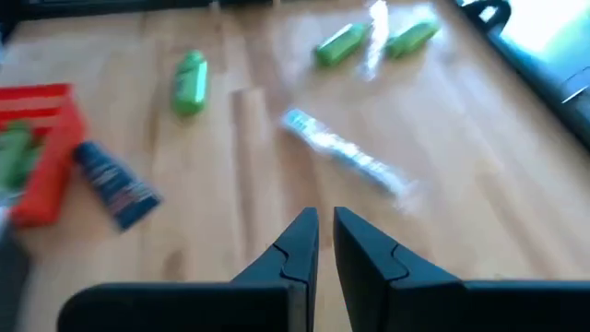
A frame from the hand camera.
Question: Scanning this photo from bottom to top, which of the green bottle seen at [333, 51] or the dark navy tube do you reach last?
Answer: The green bottle.

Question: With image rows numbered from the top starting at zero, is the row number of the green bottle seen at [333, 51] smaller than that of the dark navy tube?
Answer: Yes.

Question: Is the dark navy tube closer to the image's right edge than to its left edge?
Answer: No.

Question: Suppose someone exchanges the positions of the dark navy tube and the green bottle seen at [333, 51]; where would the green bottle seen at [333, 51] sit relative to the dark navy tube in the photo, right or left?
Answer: Left.

